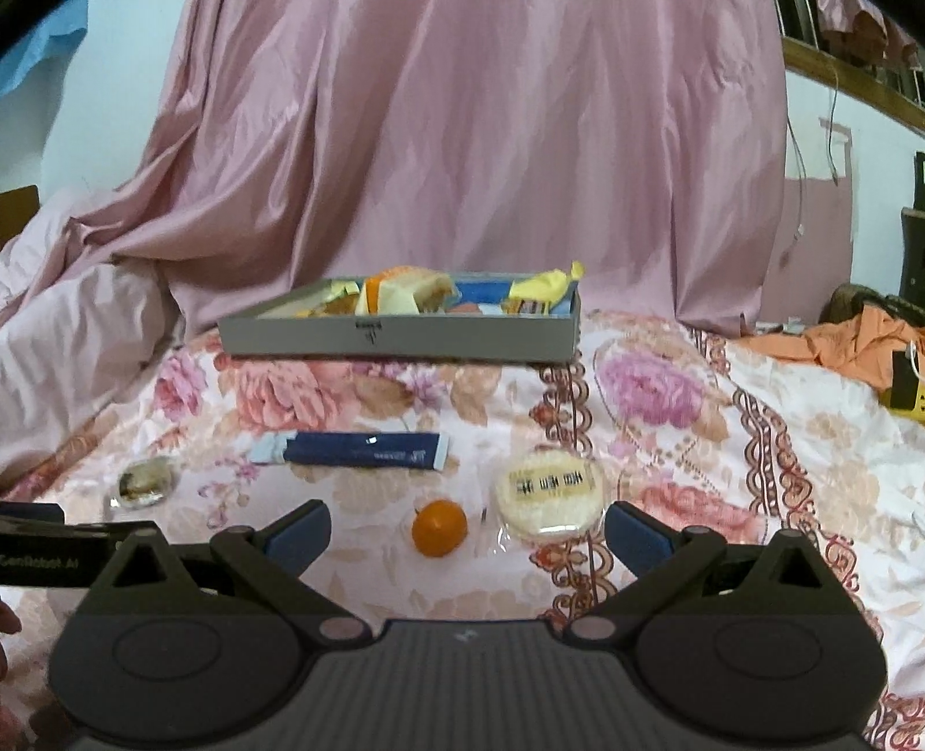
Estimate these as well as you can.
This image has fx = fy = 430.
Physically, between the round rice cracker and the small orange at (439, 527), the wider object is the round rice cracker.
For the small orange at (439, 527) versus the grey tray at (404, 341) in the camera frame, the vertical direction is down.
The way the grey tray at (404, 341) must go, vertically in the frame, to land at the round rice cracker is down.
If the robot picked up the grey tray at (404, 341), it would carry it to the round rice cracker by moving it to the right in the frame.
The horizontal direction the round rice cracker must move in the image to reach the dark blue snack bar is left.
